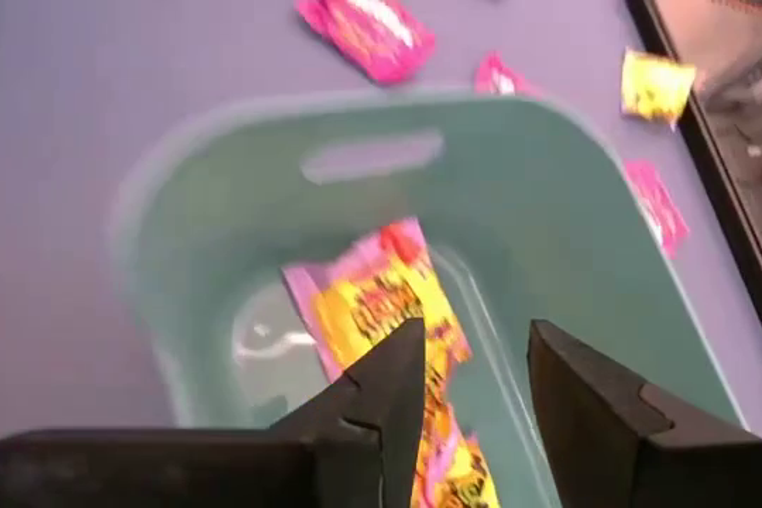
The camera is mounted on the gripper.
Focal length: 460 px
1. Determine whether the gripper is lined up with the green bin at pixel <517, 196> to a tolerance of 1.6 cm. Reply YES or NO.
NO
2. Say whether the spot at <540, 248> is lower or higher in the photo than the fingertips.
higher
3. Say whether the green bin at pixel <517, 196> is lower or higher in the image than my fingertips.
higher
